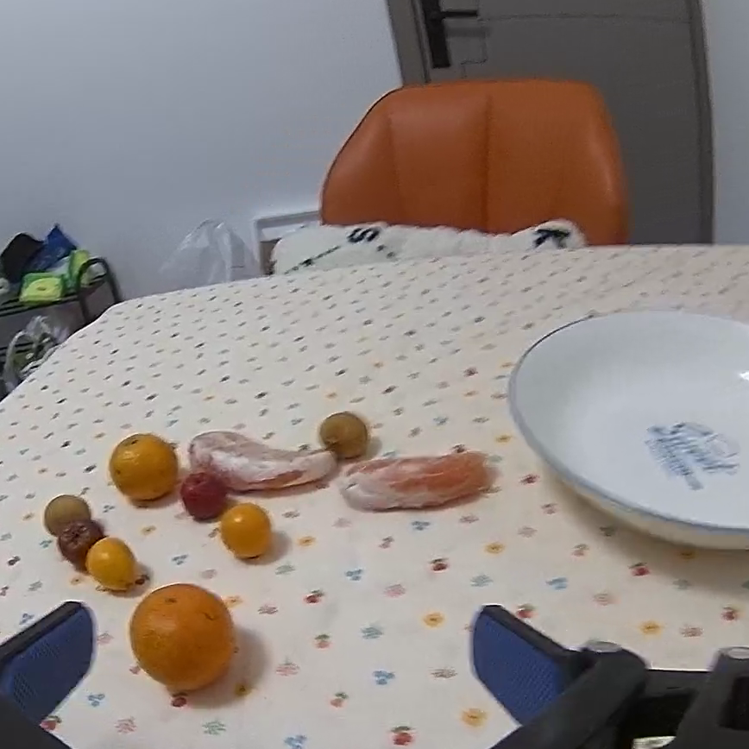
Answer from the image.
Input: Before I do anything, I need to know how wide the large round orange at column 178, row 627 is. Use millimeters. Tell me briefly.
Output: Maybe 39 mm.
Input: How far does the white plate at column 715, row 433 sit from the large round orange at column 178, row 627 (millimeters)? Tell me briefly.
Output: Somewhere around 287 mm.
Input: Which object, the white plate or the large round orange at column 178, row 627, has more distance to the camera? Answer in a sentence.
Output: My answer is the white plate.
